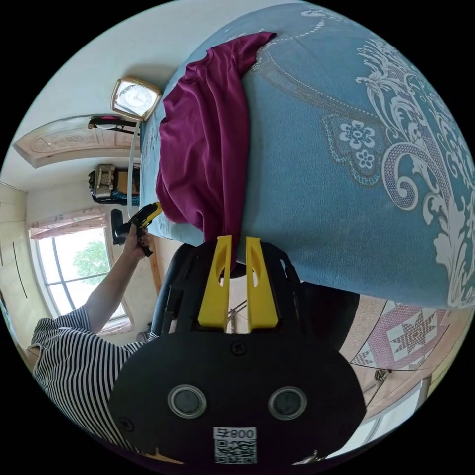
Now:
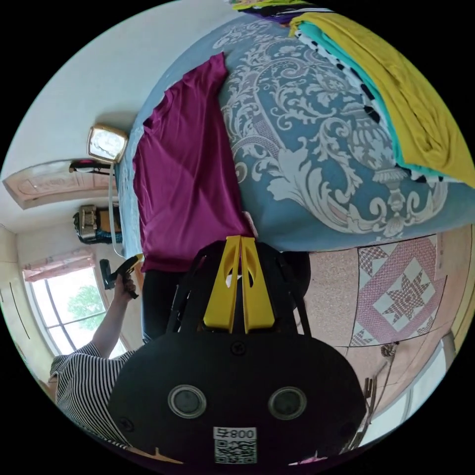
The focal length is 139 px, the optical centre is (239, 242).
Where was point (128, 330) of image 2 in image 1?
[130, 296]
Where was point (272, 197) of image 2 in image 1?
[433, 253]
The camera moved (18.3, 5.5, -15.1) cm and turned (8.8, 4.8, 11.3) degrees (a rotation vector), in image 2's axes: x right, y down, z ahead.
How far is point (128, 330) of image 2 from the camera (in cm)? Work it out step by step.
In image 1: (130, 296)
Lens distortion: too large to triangulate
Estimated depth ≈ 299.1 cm
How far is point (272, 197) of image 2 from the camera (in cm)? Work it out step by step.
In image 1: (433, 253)
Lens distortion: too large to triangulate
Estimated depth ≈ 23.3 cm
